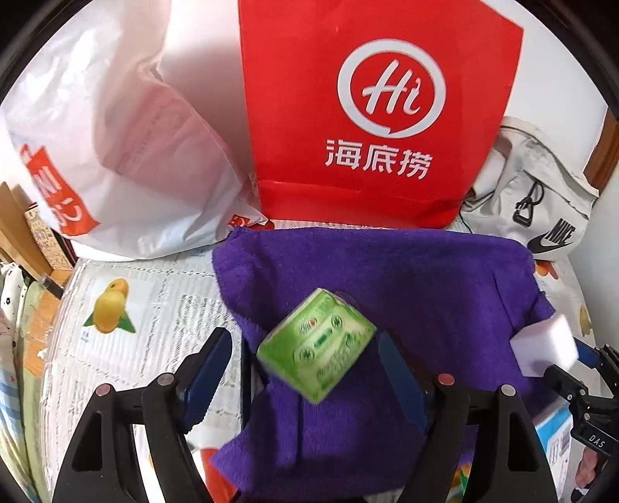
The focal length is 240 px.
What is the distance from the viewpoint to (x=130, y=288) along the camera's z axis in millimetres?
201

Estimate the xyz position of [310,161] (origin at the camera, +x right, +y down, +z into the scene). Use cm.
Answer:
(0.4, -9.5, 19.5)

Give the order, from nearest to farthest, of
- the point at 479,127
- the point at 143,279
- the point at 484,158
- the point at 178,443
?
the point at 178,443 → the point at 479,127 → the point at 484,158 → the point at 143,279

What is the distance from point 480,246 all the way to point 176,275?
33.2 centimetres

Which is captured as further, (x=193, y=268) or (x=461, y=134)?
(x=193, y=268)

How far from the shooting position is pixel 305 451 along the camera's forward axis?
13.4cm

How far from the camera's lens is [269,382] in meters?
0.154

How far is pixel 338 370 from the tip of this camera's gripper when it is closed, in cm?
4.4

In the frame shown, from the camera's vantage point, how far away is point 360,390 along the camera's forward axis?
0.532 ft

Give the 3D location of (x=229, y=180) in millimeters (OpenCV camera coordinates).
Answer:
(-75, -87, 215)

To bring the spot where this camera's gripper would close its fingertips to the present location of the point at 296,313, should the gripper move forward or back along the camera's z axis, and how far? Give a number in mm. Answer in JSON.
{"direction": "forward", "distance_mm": 29}

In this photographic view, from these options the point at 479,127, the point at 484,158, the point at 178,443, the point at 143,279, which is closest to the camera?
the point at 178,443

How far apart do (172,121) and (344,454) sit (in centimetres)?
27.9

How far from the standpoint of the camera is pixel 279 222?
0.855ft

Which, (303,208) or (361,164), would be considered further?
(303,208)

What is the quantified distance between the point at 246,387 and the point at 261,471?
0.195ft

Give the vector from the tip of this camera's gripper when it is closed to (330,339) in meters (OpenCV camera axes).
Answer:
(0.017, 0.013, 0.023)

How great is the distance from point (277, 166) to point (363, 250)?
0.111m

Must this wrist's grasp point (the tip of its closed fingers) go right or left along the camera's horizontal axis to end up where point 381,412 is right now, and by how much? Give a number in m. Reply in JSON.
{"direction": "right", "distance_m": 0.059}

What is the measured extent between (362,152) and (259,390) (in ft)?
0.663

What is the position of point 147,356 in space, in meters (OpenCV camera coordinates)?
(-0.141, 0.078, 0.168)

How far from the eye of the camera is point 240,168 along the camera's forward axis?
226mm

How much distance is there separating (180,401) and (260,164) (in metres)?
0.200

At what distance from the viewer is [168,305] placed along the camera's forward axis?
196 millimetres

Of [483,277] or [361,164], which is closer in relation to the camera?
[361,164]

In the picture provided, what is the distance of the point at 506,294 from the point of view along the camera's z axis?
0.673 feet

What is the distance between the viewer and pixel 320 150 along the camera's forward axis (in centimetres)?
18.4
